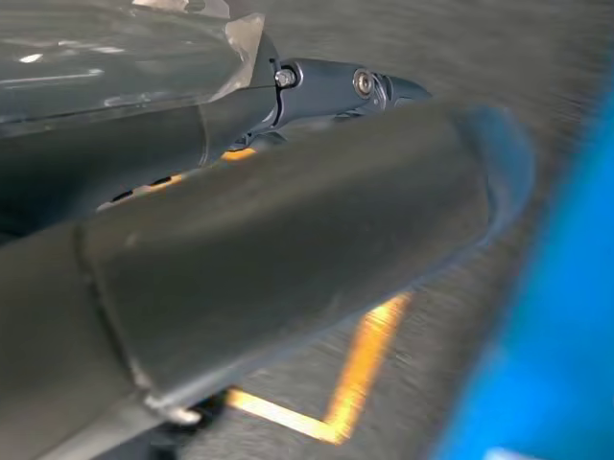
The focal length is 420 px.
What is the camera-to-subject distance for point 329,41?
0.618 metres

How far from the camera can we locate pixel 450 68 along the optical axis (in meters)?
0.598

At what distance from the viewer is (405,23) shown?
589 mm

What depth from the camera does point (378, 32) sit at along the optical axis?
601 mm

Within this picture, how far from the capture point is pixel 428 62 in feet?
1.973

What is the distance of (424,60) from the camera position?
0.601 metres
